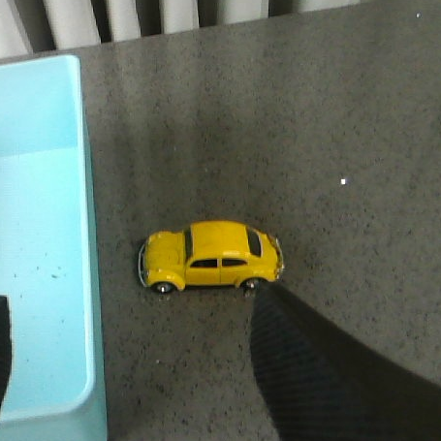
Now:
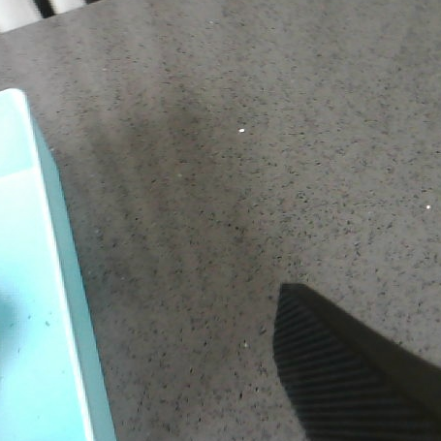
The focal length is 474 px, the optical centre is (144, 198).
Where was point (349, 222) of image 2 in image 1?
[368, 225]
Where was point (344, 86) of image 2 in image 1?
[372, 118]
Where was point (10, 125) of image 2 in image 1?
[58, 94]
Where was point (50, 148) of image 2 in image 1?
[88, 134]
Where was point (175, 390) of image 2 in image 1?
[174, 352]
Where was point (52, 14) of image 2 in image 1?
[110, 40]
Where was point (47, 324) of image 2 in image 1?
[53, 276]
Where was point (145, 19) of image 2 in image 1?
[192, 52]
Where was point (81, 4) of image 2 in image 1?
[138, 36]
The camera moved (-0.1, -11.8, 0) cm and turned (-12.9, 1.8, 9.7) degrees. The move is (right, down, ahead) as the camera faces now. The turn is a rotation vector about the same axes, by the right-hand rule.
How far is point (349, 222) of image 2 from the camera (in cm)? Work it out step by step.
In image 1: (368, 225)
Lens distortion: small
Corrected for the turn = (368, 225) rotated by (12.9, -1.8, -9.7) degrees = (347, 81)
Disparity in y = 81 - 222 = -141 px
Pixels from centre = 81 - 198 = -117 px
Depth = (focal length * move down - pixels from centre * move ahead) / disparity = (474 * (-11.8) - (-117) * 0) / (-141) = (-5593.2 - 0) / (-141) = -5593.2 / (-141) = 39.7 cm
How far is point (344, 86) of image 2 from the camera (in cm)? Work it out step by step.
In image 1: (372, 118)
Lens distortion: small
Corrected for the turn = (372, 118) rotated by (12.9, -1.8, -9.7) degrees = (343, -35)
Disparity in y = -35 - 86 = -121 px
Pixels from centre = -35 - 198 = -233 px
Depth = (focal length * move down - pixels from centre * move ahead) / disparity = (474 * (-11.8) - (-233) * 0) / (-121) = (-5593.2 - 0) / (-121) = -5593.2 / (-121) = 46.2 cm
